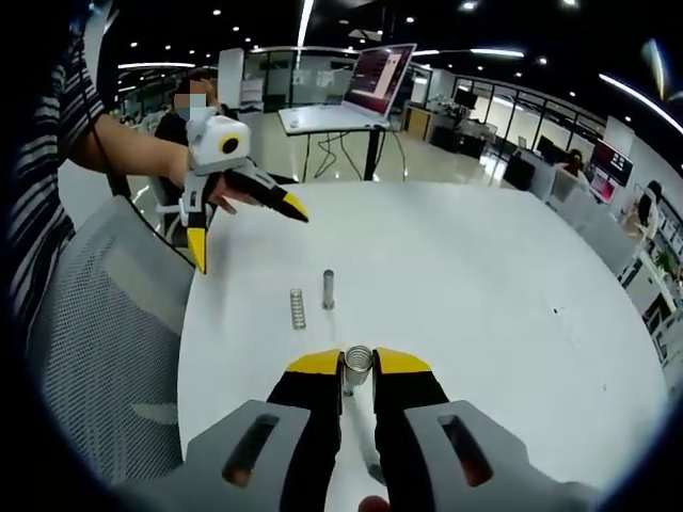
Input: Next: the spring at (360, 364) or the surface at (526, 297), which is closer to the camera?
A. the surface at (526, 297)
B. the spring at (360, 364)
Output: B.
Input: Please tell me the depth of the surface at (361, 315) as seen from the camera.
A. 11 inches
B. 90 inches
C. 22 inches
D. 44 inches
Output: A.
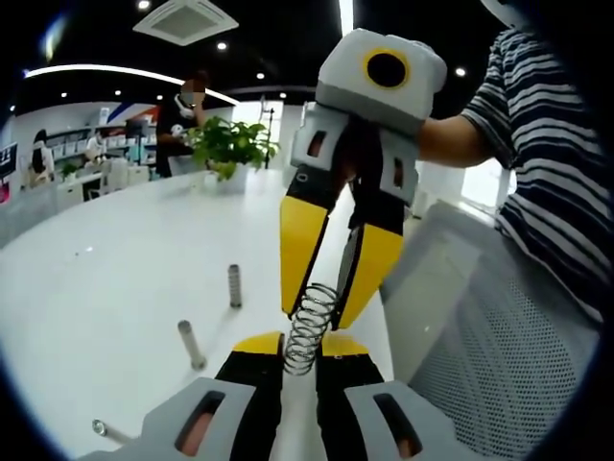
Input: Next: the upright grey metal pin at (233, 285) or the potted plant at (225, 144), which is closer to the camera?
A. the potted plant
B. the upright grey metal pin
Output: B.
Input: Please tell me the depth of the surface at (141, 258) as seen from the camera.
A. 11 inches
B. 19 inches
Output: A.
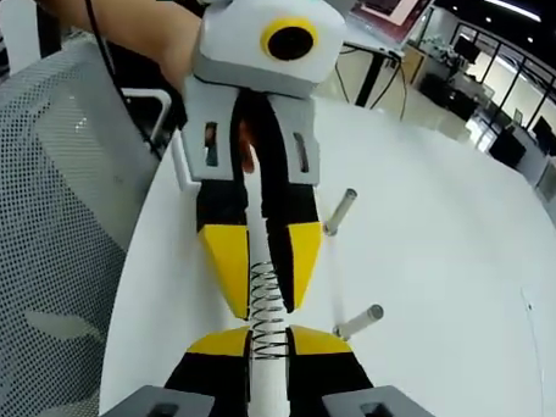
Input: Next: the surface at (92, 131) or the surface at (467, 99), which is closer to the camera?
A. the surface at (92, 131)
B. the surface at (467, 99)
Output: A.
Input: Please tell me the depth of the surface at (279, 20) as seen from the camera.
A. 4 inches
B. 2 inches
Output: A.
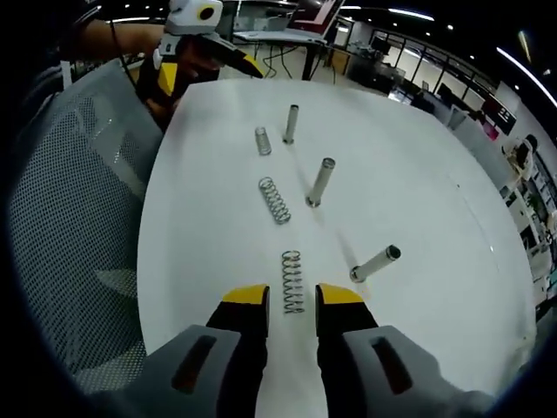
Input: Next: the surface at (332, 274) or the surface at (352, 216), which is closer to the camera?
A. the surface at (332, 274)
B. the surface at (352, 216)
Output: A.
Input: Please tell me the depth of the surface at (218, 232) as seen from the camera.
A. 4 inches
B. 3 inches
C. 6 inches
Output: C.
